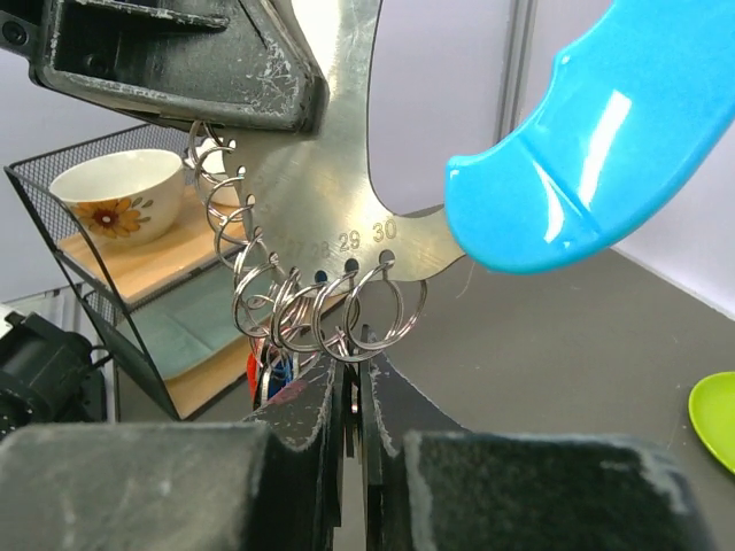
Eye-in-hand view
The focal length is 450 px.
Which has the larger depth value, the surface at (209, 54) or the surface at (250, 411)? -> the surface at (250, 411)
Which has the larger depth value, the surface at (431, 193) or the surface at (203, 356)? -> the surface at (431, 193)
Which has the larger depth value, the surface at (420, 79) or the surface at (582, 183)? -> the surface at (420, 79)
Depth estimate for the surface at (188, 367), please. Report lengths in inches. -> 18.9 inches
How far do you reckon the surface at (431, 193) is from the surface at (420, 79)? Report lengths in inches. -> 8.5 inches
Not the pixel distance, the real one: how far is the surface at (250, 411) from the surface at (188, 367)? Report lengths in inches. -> 3.2 inches
